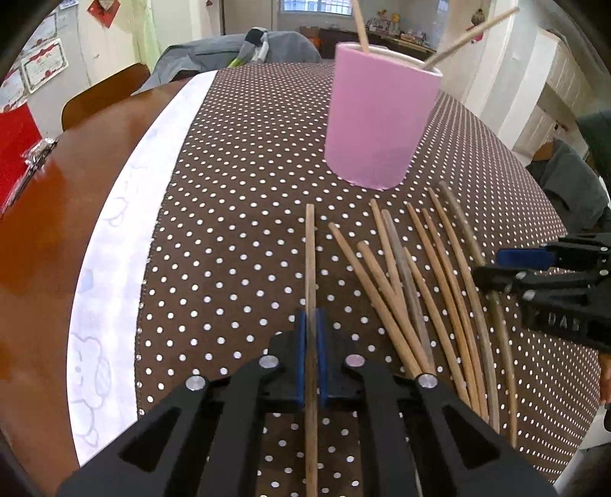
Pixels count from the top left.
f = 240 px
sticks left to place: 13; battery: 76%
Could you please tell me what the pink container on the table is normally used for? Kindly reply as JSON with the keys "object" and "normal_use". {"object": "pink cup", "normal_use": "holding drinks or small items"}
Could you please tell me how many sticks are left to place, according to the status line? There are 13 sticks left to place.
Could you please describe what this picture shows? A black gripper holds a thin wooden stick above a table with a brown polka-dot cloth, where more sticks lie near a pink cup and a second gripper reaches in from the right.
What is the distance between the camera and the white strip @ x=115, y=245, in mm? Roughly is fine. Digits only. 140
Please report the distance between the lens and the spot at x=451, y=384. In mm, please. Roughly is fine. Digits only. 109
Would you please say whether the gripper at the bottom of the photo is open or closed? Closed on a stick
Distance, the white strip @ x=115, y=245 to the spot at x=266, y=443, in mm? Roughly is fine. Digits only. 175
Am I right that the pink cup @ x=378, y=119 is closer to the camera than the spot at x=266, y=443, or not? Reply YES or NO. NO
